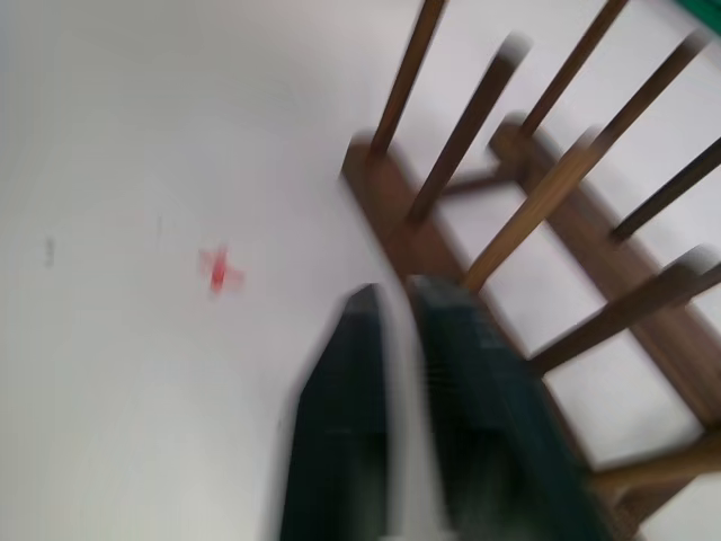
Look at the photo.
What's the distance from my viewpoint to pixel (148, 468)?
[A] 55.0 cm [B] 20.5 cm [C] 33.6 cm [D] 12.5 cm
D

What's the distance from my viewpoint to pixel (561, 357)?
[A] 7.7 cm [B] 17.8 cm [C] 5.0 cm [D] 11.7 cm
D

What's the distance from my viewpoint to pixel (593, 37)?
[A] 33.2 cm [B] 57.0 cm [C] 98.1 cm [D] 19.3 cm
D

What's the distance from my viewpoint to pixel (587, 40)?
[A] 10.5 cm [B] 19.4 cm [C] 5.7 cm [D] 3.1 cm
B

